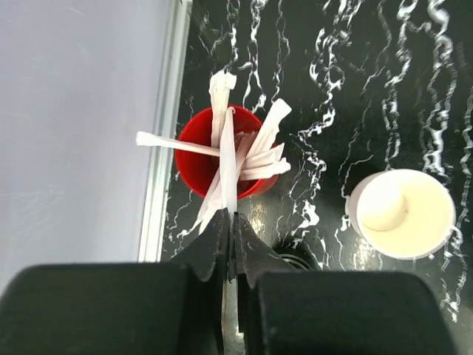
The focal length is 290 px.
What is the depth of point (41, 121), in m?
0.32
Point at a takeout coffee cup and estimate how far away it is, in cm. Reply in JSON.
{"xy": [401, 210], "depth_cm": 34.2}
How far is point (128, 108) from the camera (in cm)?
46.5
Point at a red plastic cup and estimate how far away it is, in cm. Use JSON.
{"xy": [197, 168], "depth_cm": 36.9}
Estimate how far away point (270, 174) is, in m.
0.28
